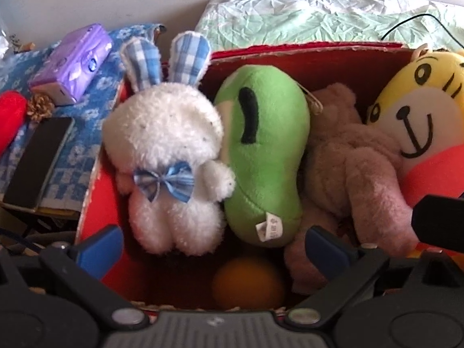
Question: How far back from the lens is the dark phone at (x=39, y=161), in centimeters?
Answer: 38.7cm

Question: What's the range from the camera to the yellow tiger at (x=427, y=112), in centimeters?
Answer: 16.1cm

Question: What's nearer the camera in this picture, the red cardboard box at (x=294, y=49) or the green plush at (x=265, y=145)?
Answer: The green plush

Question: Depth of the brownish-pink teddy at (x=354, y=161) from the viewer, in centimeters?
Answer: 17.9cm

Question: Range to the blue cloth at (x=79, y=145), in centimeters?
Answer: 39.9cm

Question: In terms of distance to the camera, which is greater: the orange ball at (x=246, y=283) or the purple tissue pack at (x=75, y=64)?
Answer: The purple tissue pack

